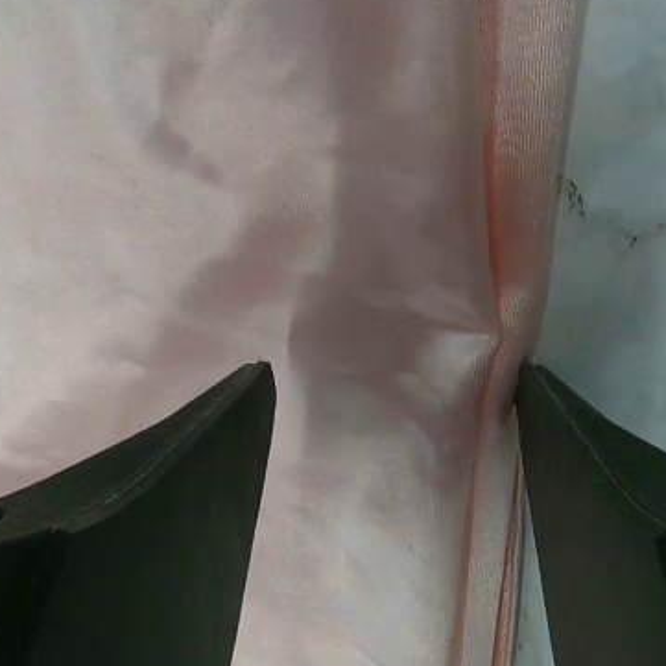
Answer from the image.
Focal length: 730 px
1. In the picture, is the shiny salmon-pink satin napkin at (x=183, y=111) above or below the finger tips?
Above
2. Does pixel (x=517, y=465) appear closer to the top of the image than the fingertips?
No
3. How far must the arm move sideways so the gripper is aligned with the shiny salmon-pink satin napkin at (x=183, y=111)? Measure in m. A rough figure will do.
Left: 0.04 metres
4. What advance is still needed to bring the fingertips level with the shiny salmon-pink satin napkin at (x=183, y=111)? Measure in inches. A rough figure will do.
Approximately 2 inches
